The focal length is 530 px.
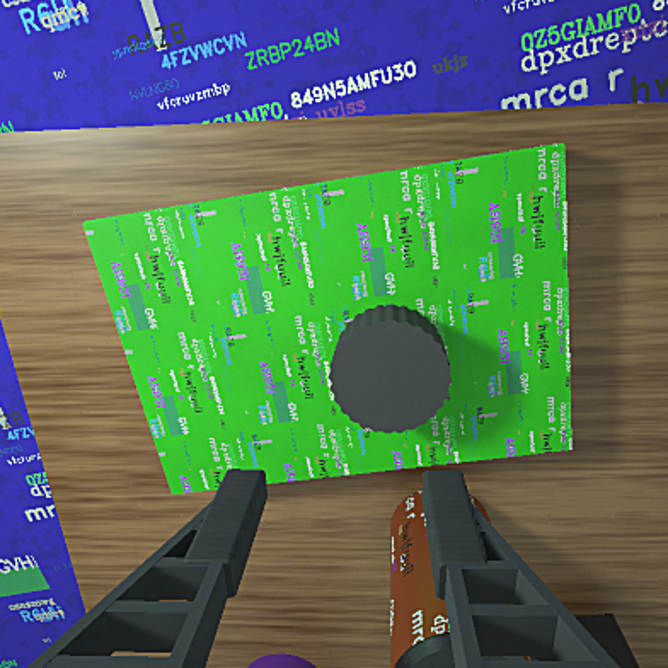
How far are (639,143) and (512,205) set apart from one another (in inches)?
3.08

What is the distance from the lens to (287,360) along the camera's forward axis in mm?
290

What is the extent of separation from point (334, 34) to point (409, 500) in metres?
0.263

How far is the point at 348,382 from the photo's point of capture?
257 mm

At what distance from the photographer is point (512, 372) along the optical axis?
0.917 ft

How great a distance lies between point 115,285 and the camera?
0.943 feet

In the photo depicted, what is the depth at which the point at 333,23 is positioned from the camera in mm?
267

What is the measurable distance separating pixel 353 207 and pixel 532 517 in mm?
231

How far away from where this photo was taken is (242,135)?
28.6 cm

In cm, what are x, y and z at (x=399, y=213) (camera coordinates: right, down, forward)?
(3.3, -5.8, 26.2)

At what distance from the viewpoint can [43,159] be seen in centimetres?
30.0

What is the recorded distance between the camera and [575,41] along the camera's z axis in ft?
0.846

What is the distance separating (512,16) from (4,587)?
491 mm

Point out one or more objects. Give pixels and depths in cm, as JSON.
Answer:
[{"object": "book", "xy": [316, 263], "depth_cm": 27.3}, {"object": "cap", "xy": [391, 370], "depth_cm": 25.3}]

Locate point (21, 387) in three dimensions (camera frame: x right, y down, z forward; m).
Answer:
(-0.195, 0.035, 0.344)
